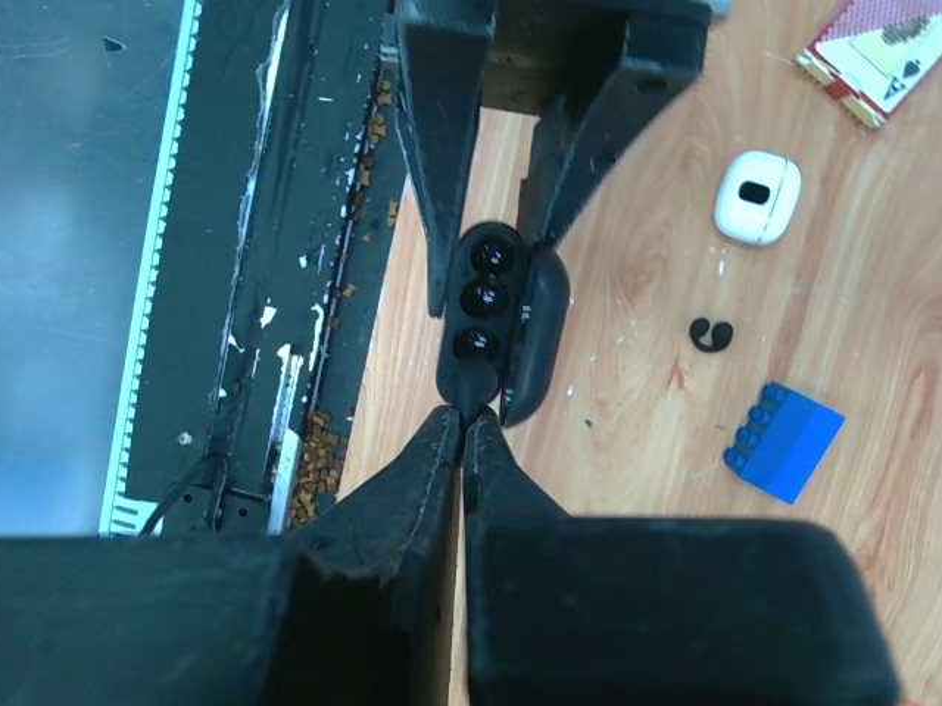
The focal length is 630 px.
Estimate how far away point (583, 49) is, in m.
0.161
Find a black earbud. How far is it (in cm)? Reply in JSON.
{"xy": [723, 331], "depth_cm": 40.2}
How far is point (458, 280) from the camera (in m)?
0.203
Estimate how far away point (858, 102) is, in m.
0.372
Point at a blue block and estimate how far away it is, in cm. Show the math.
Location: (788, 433)
Endpoints: (755, 485), (807, 398)
Apparent size = sqrt((807 - 755)**2 + (485 - 398)**2) = 101 px
Physical size ~ 6.2 cm
Distance = focal length * physical size / apparent size = 630 * 6.2 / 101 = 38.7 cm
